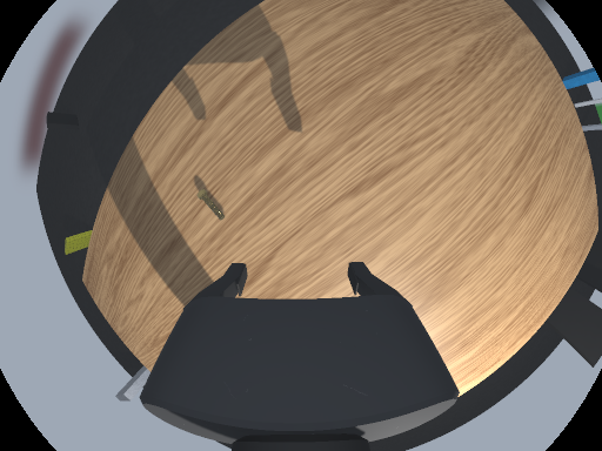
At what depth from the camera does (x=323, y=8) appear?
0.529ft

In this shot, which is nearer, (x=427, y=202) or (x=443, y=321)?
(x=427, y=202)

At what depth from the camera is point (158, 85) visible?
42.31 inches

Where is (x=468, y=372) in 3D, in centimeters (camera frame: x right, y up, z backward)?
(33.5, -29.5, -24.0)

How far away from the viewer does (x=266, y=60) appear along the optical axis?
0.189m

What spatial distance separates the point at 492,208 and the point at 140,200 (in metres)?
0.496

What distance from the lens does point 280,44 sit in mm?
181

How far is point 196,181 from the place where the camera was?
0.755ft

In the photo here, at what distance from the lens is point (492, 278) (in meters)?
0.202

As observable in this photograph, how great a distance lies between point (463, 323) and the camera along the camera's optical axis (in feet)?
0.726

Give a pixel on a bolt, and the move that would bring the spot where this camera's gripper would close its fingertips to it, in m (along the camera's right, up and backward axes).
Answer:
(211, 203), offset (-0.102, 0.058, -0.072)

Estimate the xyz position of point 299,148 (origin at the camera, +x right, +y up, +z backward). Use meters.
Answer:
(-0.002, 0.081, -0.207)

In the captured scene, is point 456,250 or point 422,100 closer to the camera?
point 422,100

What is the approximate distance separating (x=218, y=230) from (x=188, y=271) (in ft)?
0.281

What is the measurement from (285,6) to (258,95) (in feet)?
0.505

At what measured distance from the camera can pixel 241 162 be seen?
0.716ft

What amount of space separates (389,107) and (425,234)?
0.146 m
